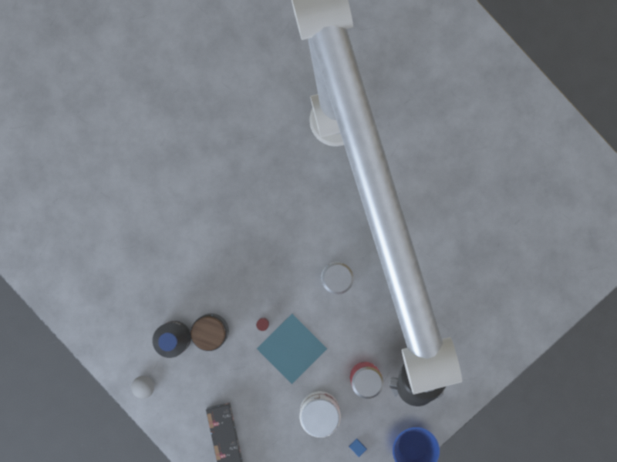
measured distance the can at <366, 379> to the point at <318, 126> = 0.43 metres
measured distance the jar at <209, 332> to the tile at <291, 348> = 0.17 metres
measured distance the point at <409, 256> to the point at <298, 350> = 0.52 metres
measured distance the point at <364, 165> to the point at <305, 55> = 0.56 metres
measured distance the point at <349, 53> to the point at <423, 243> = 0.62 metres
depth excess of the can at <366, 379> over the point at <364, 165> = 0.37 metres
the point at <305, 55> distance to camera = 2.85 metres
